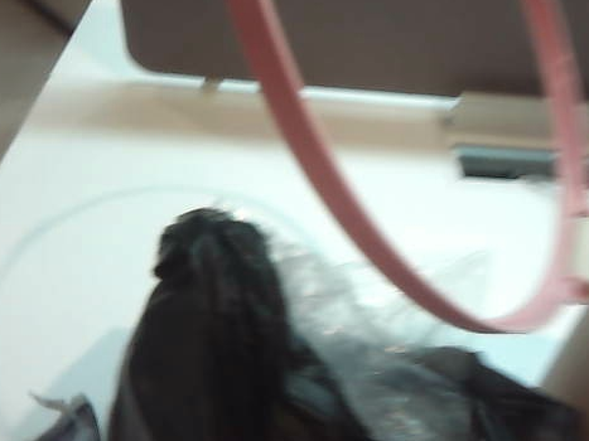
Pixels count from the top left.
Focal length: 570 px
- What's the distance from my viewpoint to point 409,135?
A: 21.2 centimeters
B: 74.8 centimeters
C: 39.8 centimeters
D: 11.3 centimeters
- B
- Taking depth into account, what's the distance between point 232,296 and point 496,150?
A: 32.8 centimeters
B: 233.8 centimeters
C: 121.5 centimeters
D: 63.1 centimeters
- D
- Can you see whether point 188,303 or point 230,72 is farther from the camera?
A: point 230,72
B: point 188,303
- A
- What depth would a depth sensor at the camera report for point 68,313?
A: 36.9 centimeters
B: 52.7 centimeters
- B
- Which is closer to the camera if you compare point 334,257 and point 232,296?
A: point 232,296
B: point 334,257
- A
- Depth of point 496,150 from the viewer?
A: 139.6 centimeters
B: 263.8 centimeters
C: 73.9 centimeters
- C
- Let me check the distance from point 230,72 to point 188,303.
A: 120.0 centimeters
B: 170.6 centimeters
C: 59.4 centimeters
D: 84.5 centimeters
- C
